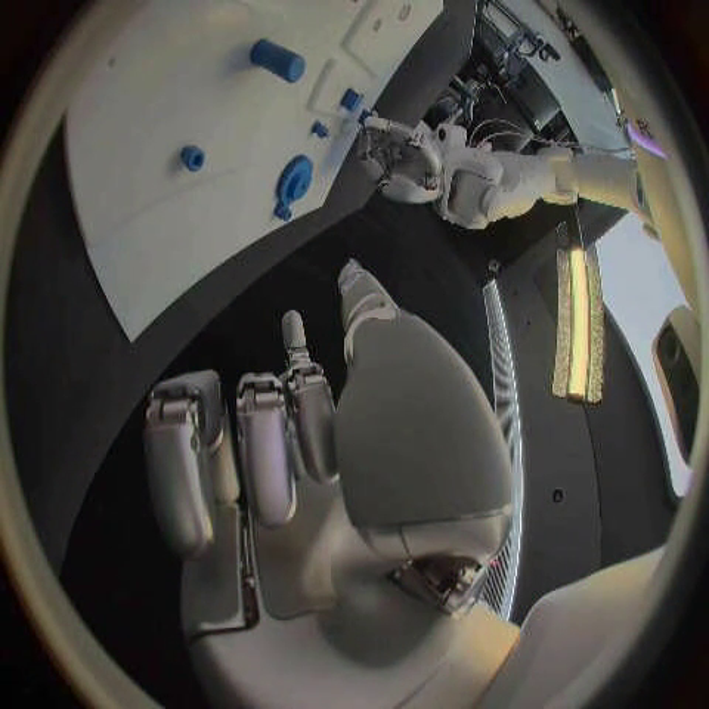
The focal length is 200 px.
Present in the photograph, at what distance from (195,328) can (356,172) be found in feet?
1.480

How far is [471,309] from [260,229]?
2.133 meters

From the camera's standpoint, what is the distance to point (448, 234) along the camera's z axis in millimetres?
2107

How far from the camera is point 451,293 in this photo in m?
1.655

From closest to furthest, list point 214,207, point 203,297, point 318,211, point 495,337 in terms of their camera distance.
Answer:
point 214,207
point 203,297
point 318,211
point 495,337

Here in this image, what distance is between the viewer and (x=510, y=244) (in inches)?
75.96

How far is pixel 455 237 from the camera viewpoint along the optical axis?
2.070 m

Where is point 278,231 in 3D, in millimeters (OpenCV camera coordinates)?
(-124, -173, 310)

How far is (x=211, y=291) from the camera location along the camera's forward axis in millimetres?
239

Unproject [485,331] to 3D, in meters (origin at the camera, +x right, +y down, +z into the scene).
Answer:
(1.473, -0.195, 1.856)

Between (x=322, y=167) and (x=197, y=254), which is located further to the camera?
(x=322, y=167)

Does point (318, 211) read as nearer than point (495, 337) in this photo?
Yes

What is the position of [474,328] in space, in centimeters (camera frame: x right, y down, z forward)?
(122.6, -19.9, 170.9)

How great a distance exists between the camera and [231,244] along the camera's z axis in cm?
21.0

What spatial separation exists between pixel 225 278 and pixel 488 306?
2664 millimetres

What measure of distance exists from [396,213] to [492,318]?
1445 mm

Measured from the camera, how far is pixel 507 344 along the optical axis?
5.270 ft

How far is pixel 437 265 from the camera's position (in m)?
1.716

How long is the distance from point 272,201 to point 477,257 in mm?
2637

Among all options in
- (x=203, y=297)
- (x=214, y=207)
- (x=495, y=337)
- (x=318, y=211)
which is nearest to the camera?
(x=214, y=207)

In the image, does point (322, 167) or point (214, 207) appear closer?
point (214, 207)

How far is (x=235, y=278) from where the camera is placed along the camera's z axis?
28.2 centimetres

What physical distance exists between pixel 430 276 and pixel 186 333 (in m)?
1.668
